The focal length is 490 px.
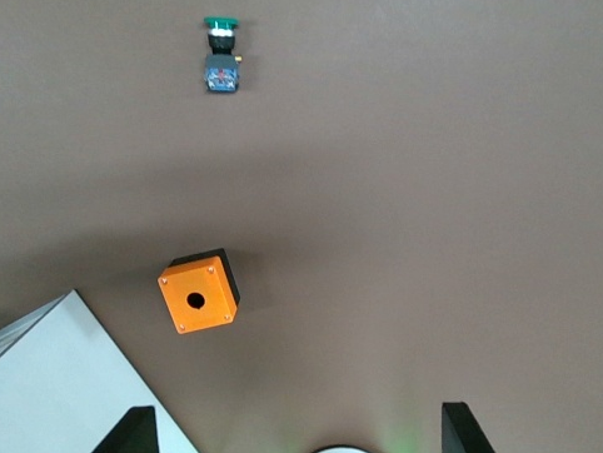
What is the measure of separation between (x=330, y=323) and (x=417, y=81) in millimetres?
335

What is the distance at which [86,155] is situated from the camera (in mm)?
611

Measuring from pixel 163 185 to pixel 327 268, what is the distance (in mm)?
234

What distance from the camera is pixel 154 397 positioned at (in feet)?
2.327

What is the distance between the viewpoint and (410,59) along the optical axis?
55.9 centimetres

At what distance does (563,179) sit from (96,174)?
58.6 centimetres

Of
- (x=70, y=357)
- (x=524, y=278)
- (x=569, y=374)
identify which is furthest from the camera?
(x=569, y=374)

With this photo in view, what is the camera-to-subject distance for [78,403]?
0.559 meters

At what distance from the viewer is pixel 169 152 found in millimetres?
605

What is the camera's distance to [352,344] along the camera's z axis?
675 millimetres

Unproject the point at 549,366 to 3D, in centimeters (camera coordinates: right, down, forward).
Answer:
(36.1, 20.3, 67.4)

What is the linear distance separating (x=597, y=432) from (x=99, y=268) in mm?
769

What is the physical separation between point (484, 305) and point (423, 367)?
0.125 m

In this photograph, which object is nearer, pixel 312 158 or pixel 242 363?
pixel 312 158

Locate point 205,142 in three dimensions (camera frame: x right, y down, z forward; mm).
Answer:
(-115, -102, 599)

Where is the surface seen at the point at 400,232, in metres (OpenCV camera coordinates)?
(0.129, 0.007, 0.623)

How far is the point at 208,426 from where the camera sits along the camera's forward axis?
728 mm

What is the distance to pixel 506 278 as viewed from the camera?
25.03 inches

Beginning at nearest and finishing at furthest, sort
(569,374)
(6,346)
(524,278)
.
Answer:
(6,346)
(524,278)
(569,374)

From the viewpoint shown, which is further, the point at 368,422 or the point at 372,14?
the point at 368,422

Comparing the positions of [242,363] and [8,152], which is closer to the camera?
[8,152]

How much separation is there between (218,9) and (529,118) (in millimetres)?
387

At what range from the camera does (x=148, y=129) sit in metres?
0.598
